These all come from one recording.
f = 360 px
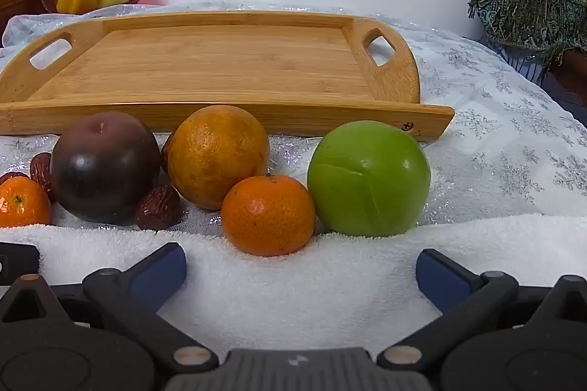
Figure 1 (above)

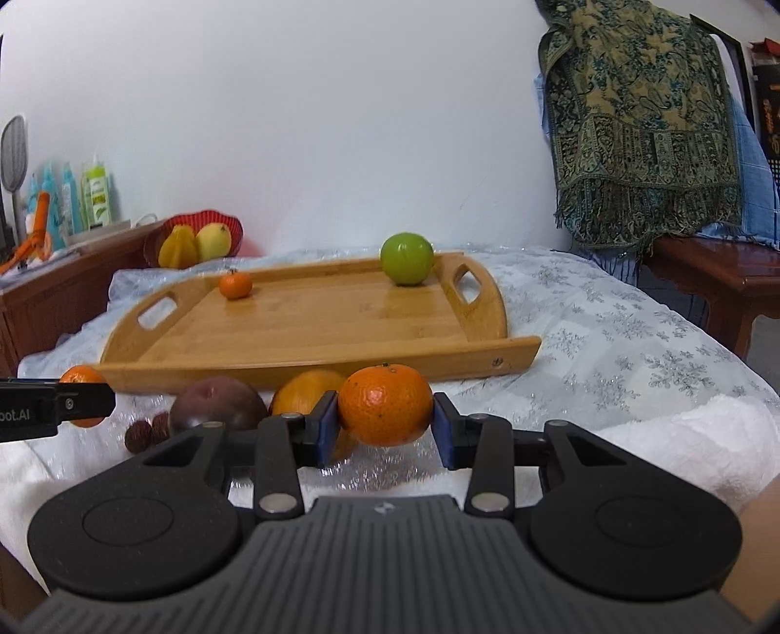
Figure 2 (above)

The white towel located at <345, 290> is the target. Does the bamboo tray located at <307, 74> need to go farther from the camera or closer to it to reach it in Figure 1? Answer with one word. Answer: Closer.
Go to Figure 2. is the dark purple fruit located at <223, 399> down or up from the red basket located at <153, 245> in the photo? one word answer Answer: Down.
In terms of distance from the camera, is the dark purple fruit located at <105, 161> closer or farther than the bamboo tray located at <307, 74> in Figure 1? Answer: Closer.
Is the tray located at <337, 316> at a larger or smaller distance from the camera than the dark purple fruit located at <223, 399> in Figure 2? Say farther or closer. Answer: Farther.
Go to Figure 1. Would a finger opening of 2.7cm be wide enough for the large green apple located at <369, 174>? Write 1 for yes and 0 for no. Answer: 0
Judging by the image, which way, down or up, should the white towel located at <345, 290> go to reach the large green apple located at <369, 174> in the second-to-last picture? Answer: Up.
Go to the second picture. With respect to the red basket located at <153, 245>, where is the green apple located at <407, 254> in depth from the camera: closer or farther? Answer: Closer.
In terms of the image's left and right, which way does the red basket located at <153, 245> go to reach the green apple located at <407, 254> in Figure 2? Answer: Right.
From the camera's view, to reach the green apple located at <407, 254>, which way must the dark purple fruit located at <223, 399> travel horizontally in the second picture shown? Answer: Right.
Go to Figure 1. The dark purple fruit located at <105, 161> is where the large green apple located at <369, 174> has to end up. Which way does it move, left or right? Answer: Left.
